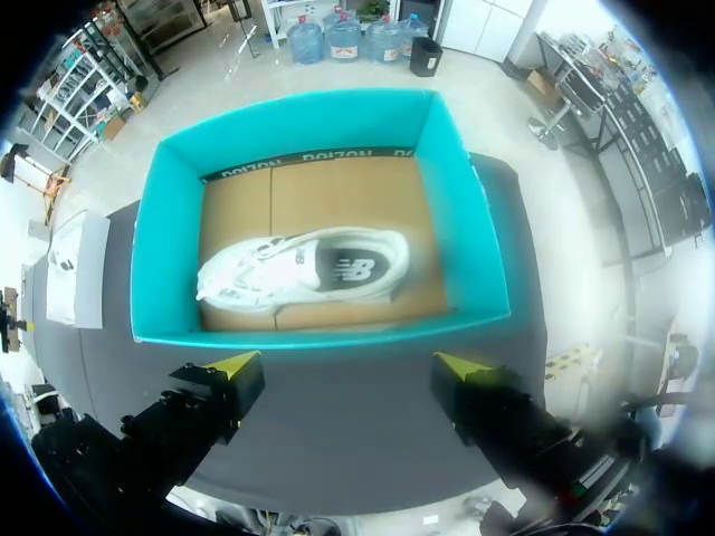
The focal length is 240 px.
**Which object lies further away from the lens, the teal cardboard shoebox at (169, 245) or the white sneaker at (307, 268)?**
That's the teal cardboard shoebox.

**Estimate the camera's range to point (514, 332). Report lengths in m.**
Roughly 0.325 m from the viewpoint.

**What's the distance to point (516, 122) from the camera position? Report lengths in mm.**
Somewhere near 1269 mm.

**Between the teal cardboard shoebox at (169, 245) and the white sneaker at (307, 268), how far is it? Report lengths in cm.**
It's about 22.4 cm.

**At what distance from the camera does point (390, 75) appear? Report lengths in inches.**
It's about 53.3 in away.

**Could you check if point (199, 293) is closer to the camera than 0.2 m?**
no

